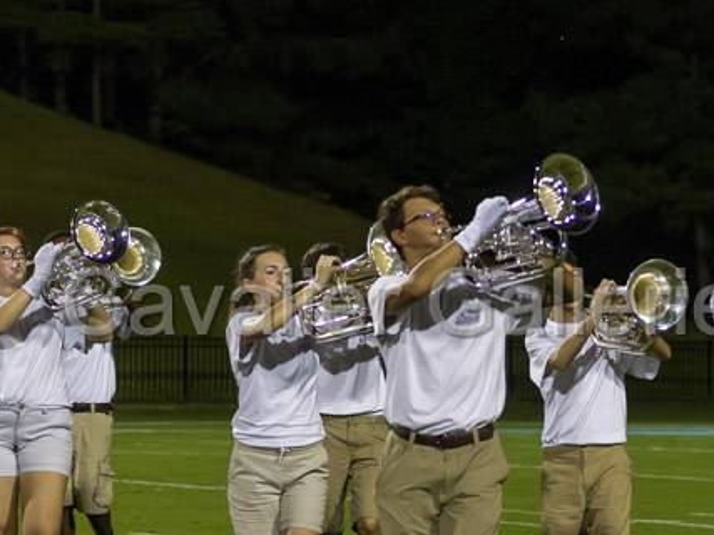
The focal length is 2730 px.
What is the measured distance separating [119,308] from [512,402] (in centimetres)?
2917

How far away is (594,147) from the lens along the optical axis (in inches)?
2342

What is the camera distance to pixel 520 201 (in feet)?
32.0

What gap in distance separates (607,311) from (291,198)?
158 feet

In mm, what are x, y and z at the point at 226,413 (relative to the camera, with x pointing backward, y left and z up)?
(-38753, 1852, -2079)

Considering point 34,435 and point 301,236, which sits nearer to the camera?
point 34,435

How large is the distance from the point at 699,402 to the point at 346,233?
13715mm

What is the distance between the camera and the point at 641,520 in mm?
19119

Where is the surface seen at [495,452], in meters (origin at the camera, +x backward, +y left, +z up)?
(-9.38, -0.48, -0.64)

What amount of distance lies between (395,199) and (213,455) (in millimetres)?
17740

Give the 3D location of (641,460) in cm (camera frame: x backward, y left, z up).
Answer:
(-2613, -273, -186)

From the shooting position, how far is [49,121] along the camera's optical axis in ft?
201

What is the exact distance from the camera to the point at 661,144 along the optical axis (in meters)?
58.4

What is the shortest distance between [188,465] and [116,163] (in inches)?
1328

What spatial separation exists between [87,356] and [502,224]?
17.1 ft

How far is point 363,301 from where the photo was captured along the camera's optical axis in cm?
1108

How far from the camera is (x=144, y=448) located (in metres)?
28.0

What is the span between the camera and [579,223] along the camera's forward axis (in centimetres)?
981

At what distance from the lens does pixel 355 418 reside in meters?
12.7
